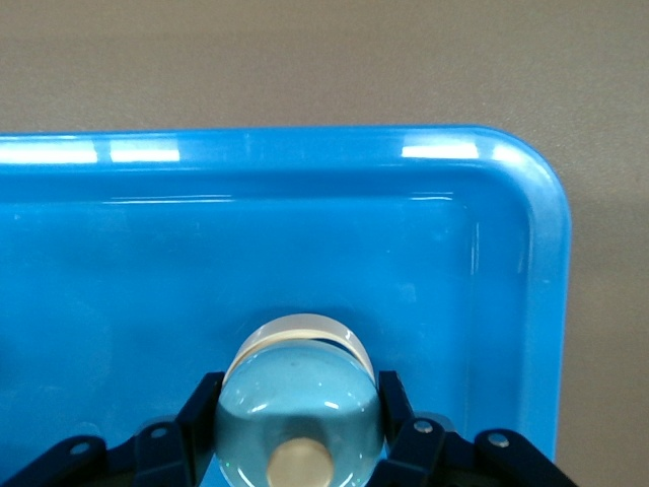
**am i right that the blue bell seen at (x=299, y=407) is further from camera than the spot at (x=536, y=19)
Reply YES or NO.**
NO

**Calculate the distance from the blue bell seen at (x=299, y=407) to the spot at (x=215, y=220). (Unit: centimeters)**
approximately 8.5 cm

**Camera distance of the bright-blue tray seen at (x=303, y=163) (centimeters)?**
approximately 13.1 cm

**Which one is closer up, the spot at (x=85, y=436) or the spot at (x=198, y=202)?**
the spot at (x=85, y=436)

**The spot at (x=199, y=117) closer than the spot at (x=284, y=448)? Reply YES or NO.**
NO

